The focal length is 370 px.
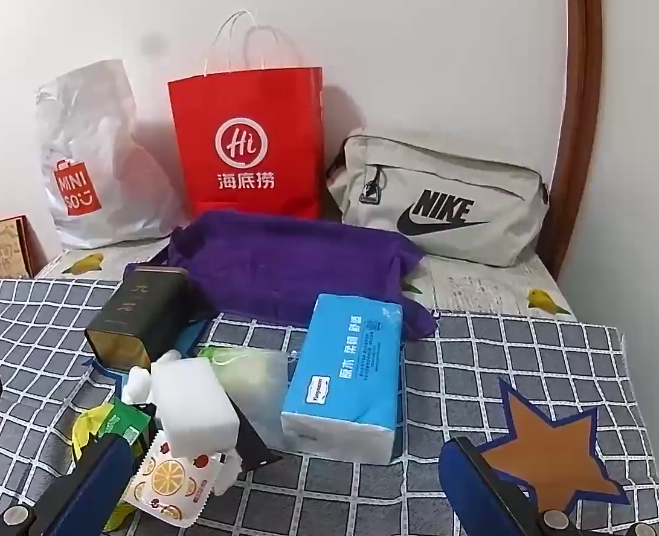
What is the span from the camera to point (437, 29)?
0.558m

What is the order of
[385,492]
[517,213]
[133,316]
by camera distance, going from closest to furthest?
[385,492], [133,316], [517,213]

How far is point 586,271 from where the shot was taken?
620 mm

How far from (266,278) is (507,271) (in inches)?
15.19

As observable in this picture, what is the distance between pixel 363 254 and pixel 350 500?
36.6 centimetres

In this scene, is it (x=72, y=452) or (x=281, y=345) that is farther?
(x=281, y=345)

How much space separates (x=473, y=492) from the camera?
0.259ft

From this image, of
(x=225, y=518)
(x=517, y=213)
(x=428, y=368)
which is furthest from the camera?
(x=517, y=213)

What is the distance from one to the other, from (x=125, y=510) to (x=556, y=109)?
0.901m

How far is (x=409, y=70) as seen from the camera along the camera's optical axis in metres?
0.604

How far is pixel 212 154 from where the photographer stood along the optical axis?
0.574m

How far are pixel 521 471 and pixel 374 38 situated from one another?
67.0cm

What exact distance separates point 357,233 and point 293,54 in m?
0.353

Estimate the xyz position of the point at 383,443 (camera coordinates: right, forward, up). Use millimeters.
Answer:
(44, 260, -132)

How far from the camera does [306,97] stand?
51.9 centimetres

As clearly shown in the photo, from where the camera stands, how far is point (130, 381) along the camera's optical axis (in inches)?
11.75

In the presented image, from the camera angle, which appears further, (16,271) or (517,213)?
(16,271)

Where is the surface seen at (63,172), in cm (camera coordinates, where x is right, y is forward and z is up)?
(-42.7, 48.6, 18.0)

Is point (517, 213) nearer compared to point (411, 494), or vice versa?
point (411, 494)

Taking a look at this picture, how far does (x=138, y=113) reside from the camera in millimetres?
643

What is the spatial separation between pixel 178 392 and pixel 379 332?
0.598 feet

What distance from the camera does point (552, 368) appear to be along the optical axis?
373 mm

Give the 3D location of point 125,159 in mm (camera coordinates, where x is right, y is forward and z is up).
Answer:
(-317, 515, 188)
